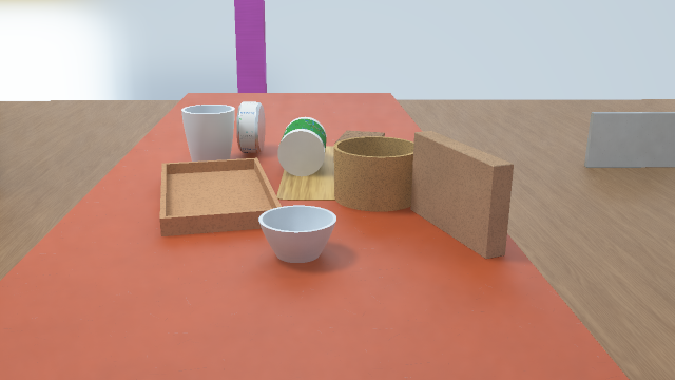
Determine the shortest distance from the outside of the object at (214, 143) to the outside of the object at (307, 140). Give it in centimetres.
7.8

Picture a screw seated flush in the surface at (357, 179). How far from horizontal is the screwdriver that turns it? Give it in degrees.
1

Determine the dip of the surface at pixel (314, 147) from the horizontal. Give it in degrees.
89

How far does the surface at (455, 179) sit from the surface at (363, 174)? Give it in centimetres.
13.0

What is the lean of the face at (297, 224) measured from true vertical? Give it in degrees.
24

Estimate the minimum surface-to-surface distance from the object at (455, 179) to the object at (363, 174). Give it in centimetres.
0.6

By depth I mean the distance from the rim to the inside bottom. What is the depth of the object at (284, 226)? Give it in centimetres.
3.8

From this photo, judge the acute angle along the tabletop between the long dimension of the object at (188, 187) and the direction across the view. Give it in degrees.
76

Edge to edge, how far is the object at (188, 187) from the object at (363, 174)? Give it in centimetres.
8.2

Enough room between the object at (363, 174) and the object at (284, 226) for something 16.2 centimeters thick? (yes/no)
no

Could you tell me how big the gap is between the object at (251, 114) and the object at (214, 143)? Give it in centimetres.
1.2

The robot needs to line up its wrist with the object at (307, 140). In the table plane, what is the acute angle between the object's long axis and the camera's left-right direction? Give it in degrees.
89

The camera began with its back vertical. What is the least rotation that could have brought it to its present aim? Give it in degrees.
18

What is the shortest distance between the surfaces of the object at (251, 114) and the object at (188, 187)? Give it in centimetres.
7.9

